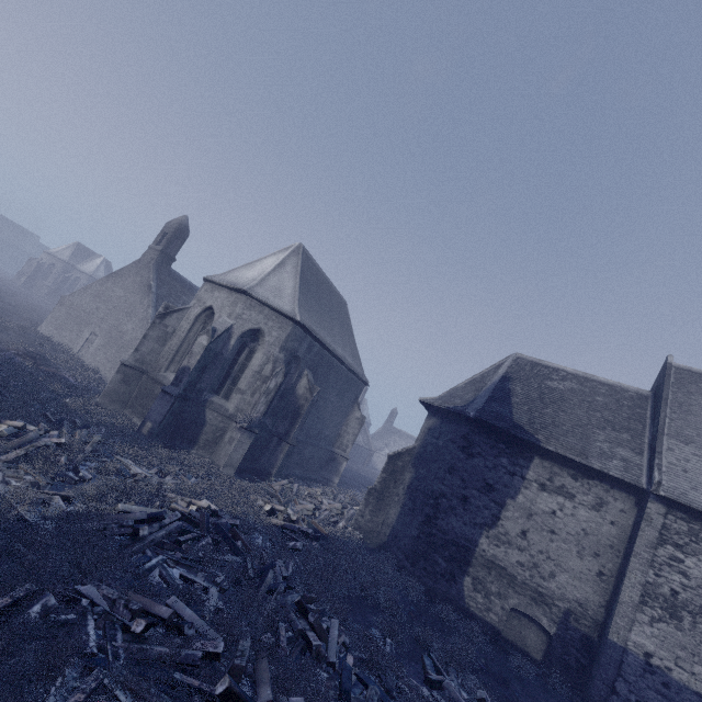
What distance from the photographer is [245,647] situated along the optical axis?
5621 millimetres

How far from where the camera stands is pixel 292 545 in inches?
424

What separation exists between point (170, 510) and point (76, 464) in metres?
2.74

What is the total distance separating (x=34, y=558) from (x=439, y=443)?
14.0 metres

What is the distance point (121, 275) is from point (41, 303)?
37945 mm

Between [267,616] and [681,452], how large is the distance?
14555 mm

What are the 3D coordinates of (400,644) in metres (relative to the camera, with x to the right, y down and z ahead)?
(1.26, 7.39, 8.84)

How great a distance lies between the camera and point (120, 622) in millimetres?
5246

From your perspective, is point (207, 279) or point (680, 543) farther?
point (207, 279)

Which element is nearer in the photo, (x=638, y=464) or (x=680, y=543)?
(x=680, y=543)

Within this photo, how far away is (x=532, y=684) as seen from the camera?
10.7 metres

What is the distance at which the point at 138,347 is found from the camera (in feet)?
52.5

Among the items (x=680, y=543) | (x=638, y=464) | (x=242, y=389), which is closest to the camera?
(x=680, y=543)

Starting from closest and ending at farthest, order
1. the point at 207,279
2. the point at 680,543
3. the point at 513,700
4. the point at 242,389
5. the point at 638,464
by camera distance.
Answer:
the point at 513,700, the point at 680,543, the point at 638,464, the point at 242,389, the point at 207,279

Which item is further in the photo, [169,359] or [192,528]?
[169,359]

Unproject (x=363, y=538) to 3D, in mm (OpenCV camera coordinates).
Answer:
(597, 8858, 16625)

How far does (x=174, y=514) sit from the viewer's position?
8.62 m

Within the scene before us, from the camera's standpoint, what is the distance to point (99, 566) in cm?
589

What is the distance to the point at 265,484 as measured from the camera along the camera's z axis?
53.9 ft

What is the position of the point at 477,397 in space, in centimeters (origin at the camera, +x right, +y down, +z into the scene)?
(579, 213, 1603)

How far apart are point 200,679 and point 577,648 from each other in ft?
41.0

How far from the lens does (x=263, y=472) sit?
56.9ft

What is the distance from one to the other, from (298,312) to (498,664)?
15155 mm
